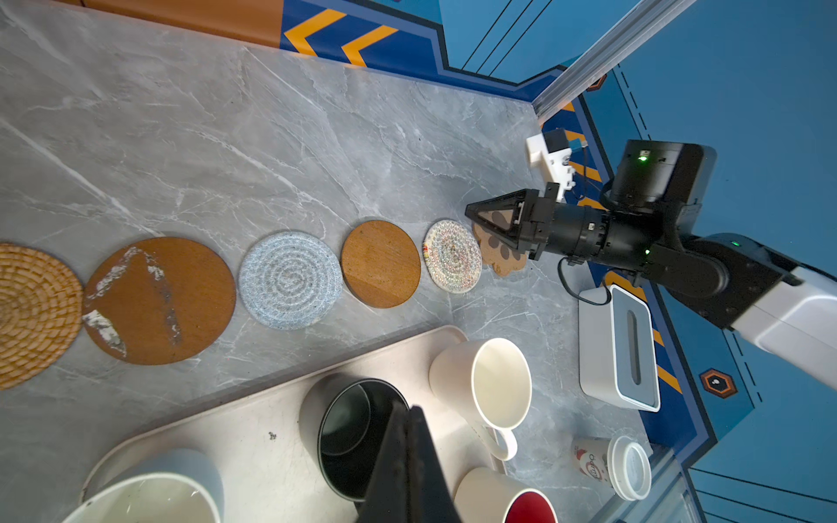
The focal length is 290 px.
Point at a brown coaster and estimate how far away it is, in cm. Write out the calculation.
Pixel: (161, 291)
Edge pixels: (159, 238), (159, 364)
Size in the image = 364 - 238 = 126 px
True size ≈ 10.7 cm
Distance = focal length * true size / size in the image = 290 * 10.7 / 126 = 24.6 cm
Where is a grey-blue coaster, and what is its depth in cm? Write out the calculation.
Pixel: (289, 275)
Edge pixels: (274, 234), (305, 326)
Size in the image = sqrt((305 - 274)^2 + (326 - 234)^2) = 97 px
True size ≈ 10.2 cm
Distance = focal length * true size / size in the image = 290 * 10.2 / 97 = 30.5 cm
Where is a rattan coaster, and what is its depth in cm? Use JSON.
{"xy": [451, 249], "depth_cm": 44.2}
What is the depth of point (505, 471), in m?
0.379
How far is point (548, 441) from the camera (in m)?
0.439
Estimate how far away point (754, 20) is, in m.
0.449
